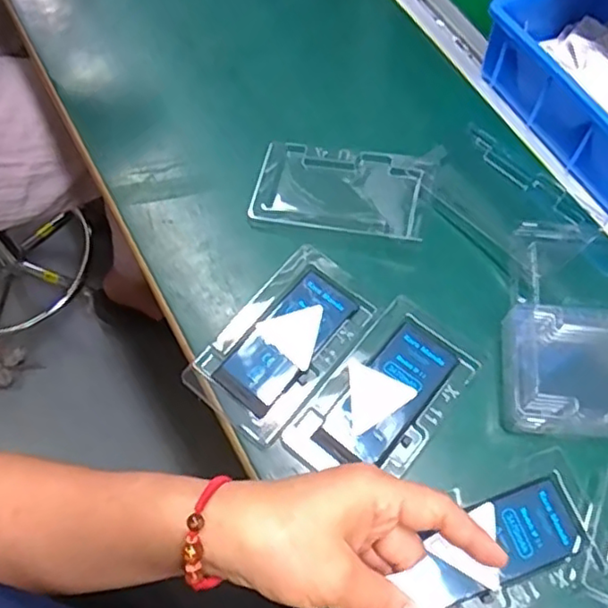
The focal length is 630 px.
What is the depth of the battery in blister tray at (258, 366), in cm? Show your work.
Opposite edges: (348, 273), (224, 416)
True span ≈ 12.5 cm
Span in pixels = √((348 − 224)² + (416 − 273)²) = 189 px
Distance = focal length × true span / span in pixels = 630 × 12.5 / 189 = 41.7 cm
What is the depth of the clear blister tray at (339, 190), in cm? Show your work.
Opposite edges: (257, 178), (418, 199)
True span ≈ 11.9 cm
Span in pixels = √((418 − 257)² + (199 − 178)²) = 162 px
Distance = focal length × true span / span in pixels = 630 × 11.9 / 162 = 46.3 cm
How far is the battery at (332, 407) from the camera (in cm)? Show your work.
Opposite edges: (431, 320), (306, 469)
True span ≈ 12.4 cm
Span in pixels = √((431 − 306)² + (469 − 320)²) = 194 px
Distance = focal length × true span / span in pixels = 630 × 12.4 / 194 = 40.3 cm
